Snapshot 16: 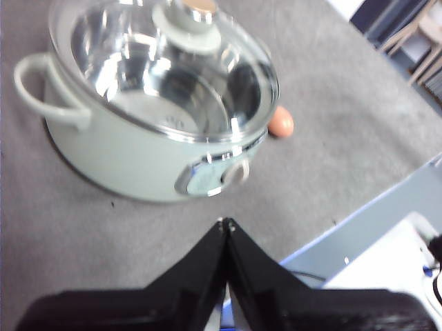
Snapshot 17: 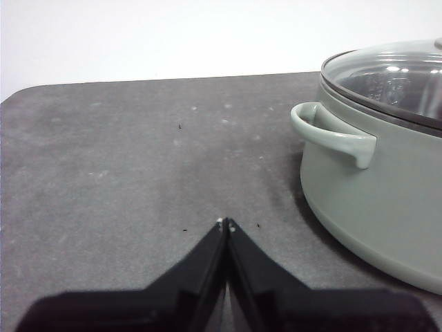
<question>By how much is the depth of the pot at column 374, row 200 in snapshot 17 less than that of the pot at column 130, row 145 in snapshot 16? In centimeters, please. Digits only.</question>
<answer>5.0</answer>
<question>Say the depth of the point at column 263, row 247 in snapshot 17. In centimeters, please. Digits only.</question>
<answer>28.6</answer>
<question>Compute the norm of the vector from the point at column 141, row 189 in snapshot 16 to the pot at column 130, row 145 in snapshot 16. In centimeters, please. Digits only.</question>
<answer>6.5</answer>
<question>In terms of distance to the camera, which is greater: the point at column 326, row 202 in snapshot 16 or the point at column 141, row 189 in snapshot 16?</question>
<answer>point at column 326, row 202 in snapshot 16</answer>
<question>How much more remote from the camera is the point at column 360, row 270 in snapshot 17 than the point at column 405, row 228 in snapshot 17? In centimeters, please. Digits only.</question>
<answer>5.3</answer>
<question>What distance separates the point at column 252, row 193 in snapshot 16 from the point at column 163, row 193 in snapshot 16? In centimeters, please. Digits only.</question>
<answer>15.2</answer>
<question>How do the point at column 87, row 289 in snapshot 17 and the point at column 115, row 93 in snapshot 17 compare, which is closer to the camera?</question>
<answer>point at column 87, row 289 in snapshot 17</answer>
